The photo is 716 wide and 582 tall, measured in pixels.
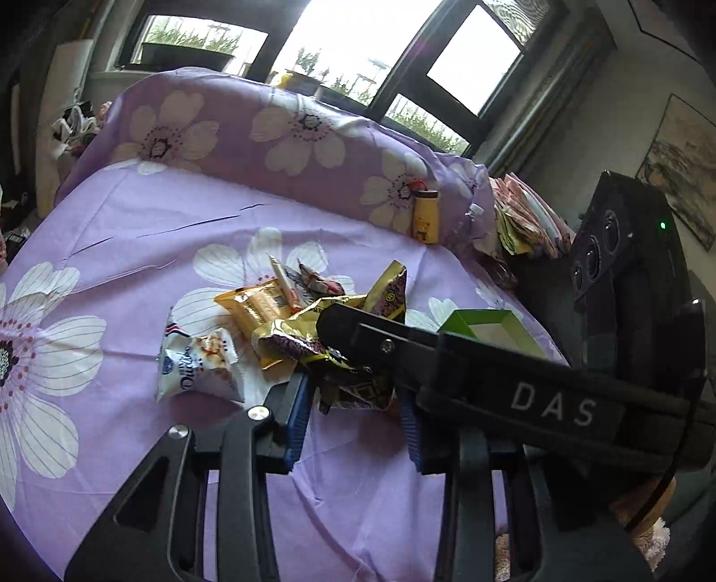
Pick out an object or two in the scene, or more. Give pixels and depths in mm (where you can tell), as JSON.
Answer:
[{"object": "white packet", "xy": [197, 367], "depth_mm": 163}, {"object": "crumpled gold-and-purple snack packet", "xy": [287, 338]}, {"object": "green box", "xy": [488, 323], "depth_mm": 443}, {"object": "purple flowered cloth", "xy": [134, 251], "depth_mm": 229}, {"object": "yellow bottle", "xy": [425, 215], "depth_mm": 685}]

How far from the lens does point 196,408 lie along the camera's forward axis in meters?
0.17

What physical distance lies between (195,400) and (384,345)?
181 mm

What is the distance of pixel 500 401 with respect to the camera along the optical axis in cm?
4.6

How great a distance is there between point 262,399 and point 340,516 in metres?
0.12

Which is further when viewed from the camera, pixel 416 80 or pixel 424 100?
pixel 424 100

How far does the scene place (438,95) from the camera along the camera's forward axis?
1.11 metres

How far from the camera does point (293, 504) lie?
153 mm

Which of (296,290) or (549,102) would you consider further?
(549,102)

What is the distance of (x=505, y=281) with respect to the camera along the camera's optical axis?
2.653 feet

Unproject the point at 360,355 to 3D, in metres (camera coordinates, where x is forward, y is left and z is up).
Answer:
(0.093, -0.001, -0.021)

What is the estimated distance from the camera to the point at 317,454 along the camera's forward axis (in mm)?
199

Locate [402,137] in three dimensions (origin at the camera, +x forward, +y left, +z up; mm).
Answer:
(712, -130, 459)

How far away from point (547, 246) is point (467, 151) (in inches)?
36.43

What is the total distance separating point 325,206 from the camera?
574mm

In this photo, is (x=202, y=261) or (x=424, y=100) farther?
(x=424, y=100)

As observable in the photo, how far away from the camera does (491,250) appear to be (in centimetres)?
83.5

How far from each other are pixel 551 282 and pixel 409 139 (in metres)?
0.72
